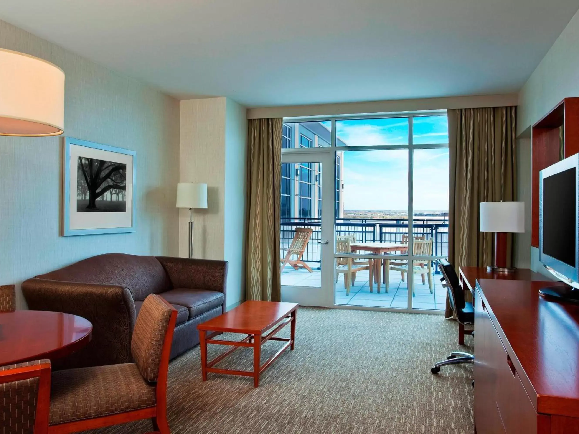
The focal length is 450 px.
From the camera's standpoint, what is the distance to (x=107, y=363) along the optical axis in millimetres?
3041

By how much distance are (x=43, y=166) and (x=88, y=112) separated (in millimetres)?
738

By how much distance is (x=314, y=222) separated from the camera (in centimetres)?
610

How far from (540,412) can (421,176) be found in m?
5.00

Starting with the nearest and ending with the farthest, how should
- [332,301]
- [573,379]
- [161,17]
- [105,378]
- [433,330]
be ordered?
[573,379] < [105,378] < [161,17] < [433,330] < [332,301]

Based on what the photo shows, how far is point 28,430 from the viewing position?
1.30m

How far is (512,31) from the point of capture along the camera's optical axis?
134 inches

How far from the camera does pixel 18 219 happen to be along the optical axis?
3.33 m

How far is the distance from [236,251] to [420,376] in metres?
2.99

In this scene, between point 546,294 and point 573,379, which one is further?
point 546,294

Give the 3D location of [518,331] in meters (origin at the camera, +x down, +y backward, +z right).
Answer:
(0.36, -1.45, 0.72)

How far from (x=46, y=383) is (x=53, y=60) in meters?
3.13

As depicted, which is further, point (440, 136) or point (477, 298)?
point (440, 136)

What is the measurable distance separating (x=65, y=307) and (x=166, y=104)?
2.96 metres

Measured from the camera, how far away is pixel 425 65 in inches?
166

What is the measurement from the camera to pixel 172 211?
5.45 meters

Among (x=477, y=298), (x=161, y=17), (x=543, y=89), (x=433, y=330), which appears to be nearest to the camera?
(x=477, y=298)

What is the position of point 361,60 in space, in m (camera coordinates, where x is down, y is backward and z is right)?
(-1.39, -4.05, 0.64)

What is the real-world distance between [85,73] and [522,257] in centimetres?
491

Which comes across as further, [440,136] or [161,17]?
[440,136]

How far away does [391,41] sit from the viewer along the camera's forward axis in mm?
3605

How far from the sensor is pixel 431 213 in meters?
5.67

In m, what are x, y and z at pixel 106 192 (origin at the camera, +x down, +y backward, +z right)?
(-0.23, -4.27, -1.75)
